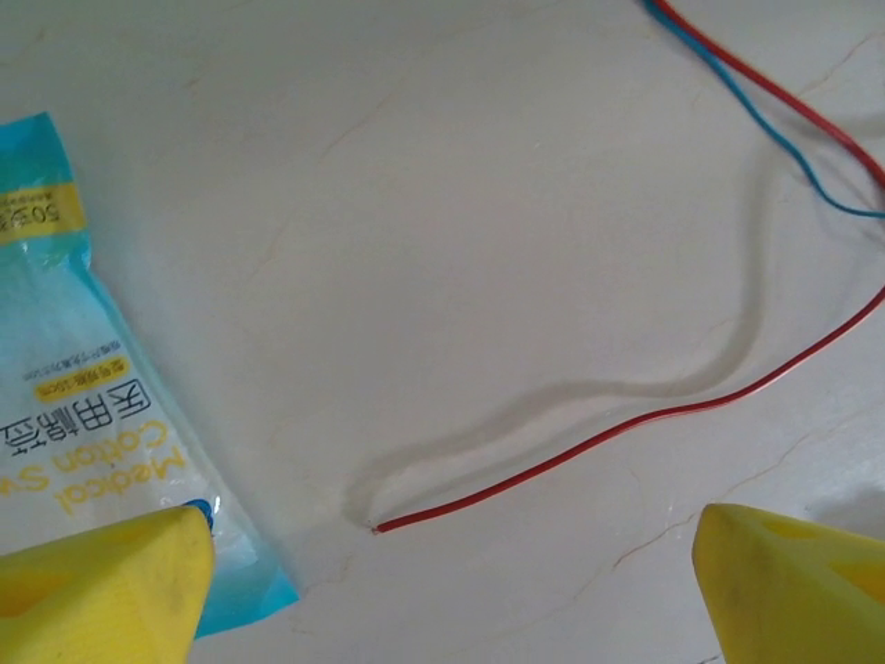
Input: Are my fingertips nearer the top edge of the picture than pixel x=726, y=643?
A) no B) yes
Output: B)
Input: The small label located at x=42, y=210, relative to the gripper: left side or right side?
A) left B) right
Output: A)
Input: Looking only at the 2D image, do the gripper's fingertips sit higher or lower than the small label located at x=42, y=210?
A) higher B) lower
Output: B)
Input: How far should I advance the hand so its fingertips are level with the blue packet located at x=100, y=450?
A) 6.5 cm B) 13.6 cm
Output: A)
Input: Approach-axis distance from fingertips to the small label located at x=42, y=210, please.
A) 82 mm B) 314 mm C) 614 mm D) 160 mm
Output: A)
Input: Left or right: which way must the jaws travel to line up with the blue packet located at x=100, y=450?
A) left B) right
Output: A)
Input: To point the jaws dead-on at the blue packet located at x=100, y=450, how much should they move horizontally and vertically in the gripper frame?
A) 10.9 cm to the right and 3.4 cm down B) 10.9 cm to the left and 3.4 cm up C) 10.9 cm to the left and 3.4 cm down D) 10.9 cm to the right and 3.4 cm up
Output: C)
